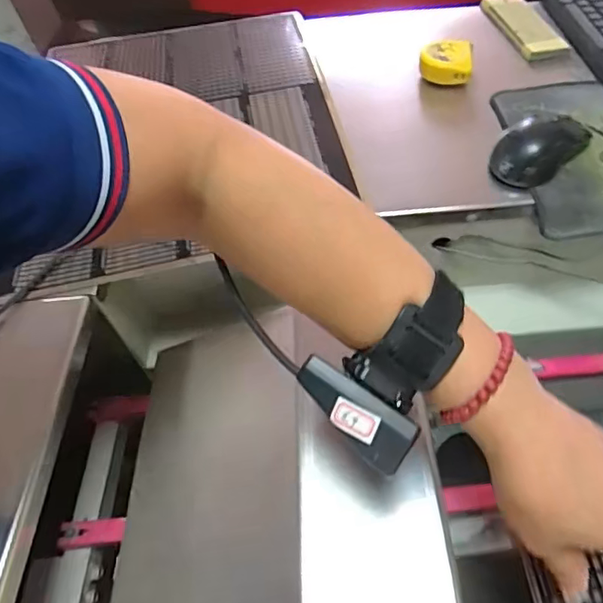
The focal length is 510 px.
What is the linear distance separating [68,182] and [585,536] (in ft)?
0.944

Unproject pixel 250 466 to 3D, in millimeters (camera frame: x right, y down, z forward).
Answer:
(-33, 107, 379)

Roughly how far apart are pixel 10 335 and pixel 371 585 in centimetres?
32.8

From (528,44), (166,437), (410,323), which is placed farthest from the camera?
(528,44)

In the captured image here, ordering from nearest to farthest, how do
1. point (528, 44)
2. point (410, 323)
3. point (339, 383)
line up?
point (410, 323) → point (339, 383) → point (528, 44)

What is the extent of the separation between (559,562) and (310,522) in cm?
15.0

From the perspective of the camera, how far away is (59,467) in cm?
47.3

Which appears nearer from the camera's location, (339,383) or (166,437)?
(339,383)

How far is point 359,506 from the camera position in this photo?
365mm

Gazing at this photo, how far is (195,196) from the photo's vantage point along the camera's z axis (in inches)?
9.69

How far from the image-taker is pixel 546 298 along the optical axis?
1.750 feet

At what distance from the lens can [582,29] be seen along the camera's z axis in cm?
55.4

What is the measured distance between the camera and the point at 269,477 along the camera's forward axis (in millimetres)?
370

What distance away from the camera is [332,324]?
27.5 centimetres

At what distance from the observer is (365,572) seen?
1.176 feet

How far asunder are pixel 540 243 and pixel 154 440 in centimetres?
38.3

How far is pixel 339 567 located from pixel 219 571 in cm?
7.5

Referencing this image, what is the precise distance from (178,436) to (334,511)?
13.1 cm

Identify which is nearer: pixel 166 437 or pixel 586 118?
pixel 166 437

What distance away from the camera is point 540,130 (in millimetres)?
446

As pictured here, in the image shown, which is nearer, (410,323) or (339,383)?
(410,323)

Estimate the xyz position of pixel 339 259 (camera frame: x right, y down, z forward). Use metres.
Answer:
(0.019, -0.023, 0.254)

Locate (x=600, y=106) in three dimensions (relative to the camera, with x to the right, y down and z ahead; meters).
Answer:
(0.318, -0.208, 0.497)
